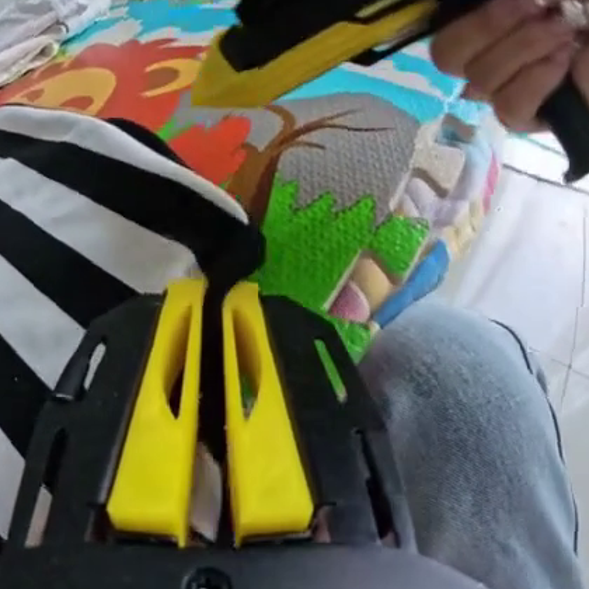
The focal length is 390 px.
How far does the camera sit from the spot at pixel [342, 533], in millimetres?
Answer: 61 millimetres
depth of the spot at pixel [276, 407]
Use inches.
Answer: 3.2 inches
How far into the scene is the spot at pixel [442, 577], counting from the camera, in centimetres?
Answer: 5.1 centimetres
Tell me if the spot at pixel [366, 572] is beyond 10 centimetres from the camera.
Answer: no
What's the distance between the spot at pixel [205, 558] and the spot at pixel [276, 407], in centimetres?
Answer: 3.6 centimetres
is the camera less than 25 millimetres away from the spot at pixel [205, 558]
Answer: no
